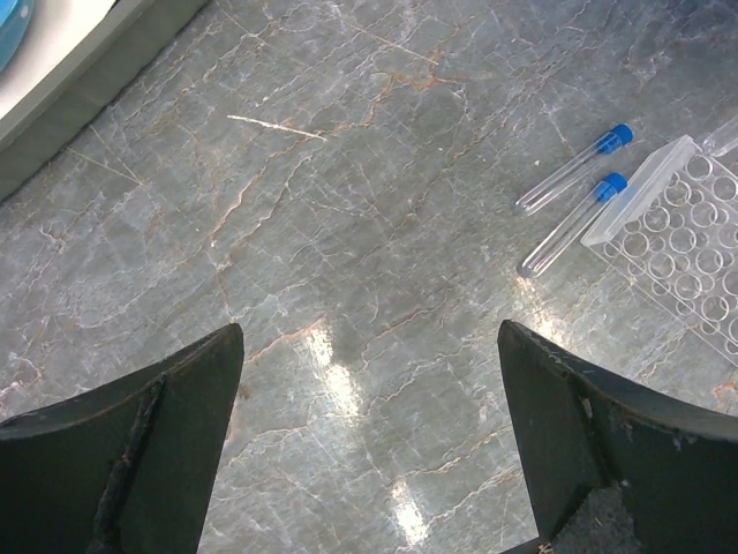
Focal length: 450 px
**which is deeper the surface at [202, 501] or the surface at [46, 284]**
surface at [46, 284]

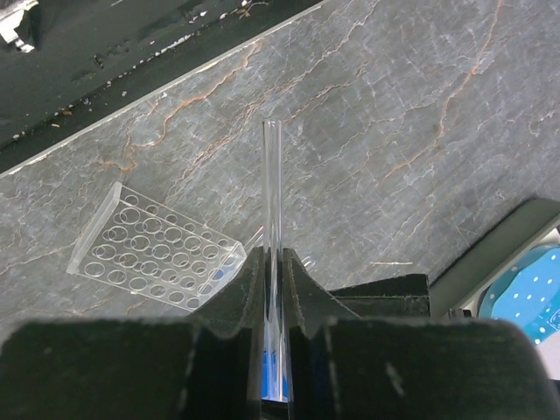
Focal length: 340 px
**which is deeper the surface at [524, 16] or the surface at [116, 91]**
surface at [524, 16]

